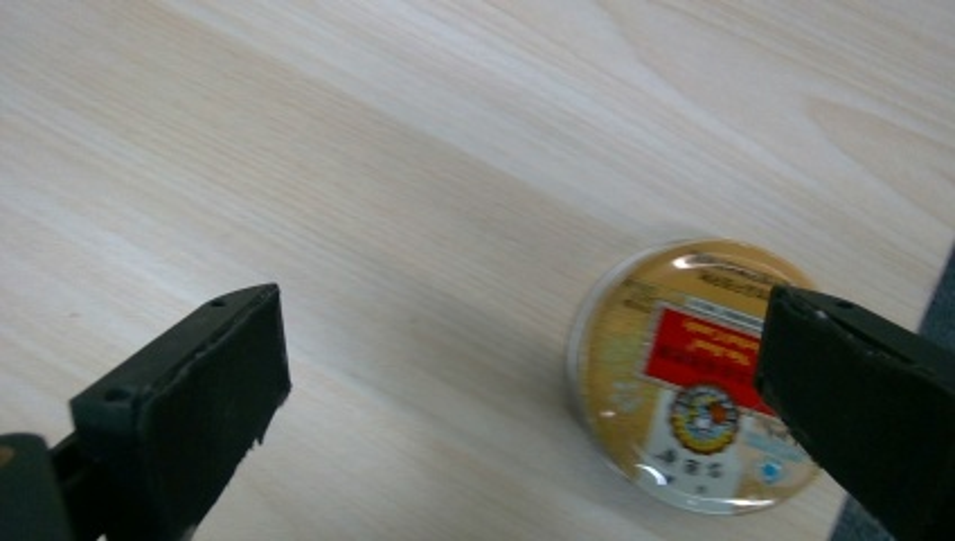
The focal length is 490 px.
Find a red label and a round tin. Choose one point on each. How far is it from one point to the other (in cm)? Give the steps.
Red label: pixel (701, 355), depth ≈ 12.6 cm
Round tin: pixel (688, 433), depth ≈ 12.4 cm
Offset in the image plane ≈ 2.0 cm
Depth offset = 12.6 - 12.4 = 0.2 cm
Distance = √(offset in the image plane² + depth offset²) = √(2.0² + 0.2²) = 2.0 cm
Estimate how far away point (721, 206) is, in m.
0.153
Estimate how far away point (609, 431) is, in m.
0.124
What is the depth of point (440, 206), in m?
0.154
